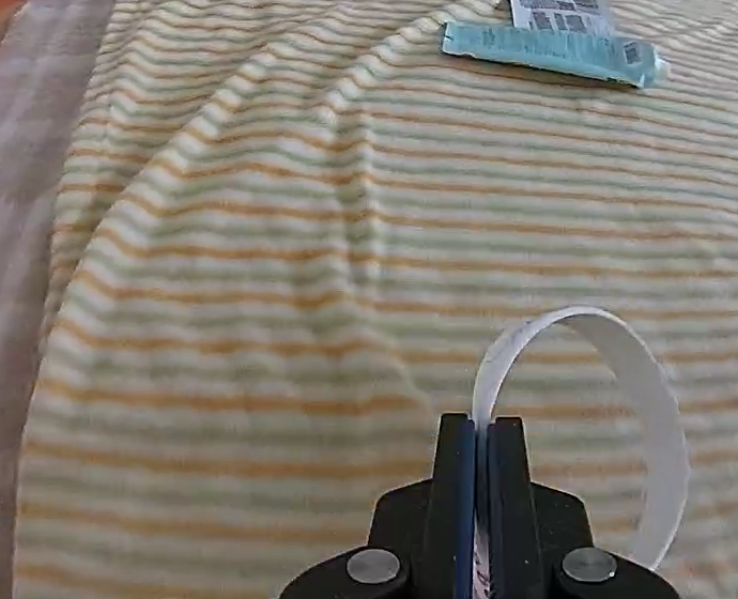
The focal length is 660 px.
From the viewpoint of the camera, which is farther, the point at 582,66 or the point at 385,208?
the point at 582,66

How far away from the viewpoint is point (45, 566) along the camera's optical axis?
0.155m

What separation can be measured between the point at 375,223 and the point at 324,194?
0.023 metres

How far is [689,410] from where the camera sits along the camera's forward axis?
7.61 inches

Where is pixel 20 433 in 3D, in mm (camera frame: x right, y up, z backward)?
(-108, -41, -179)

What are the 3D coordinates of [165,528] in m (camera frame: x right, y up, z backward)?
(-0.058, -0.063, -0.168)

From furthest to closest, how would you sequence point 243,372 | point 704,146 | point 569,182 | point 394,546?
point 704,146, point 569,182, point 243,372, point 394,546

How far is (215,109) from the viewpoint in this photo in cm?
25.6

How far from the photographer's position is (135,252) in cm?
21.4

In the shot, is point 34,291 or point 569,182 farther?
point 569,182

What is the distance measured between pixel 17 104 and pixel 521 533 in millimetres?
289

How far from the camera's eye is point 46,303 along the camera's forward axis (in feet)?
0.643

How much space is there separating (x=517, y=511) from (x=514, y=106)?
220 millimetres

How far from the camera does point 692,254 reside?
0.755ft

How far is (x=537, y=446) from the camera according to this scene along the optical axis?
0.185 metres

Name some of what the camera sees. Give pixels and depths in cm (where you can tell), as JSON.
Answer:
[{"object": "striped blanket", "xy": [311, 233], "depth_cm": 22.5}, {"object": "curled white paper strip", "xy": [633, 385]}, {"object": "small label card", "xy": [557, 3], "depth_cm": 32.6}]

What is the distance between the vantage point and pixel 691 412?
0.193 metres

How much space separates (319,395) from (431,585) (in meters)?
0.115
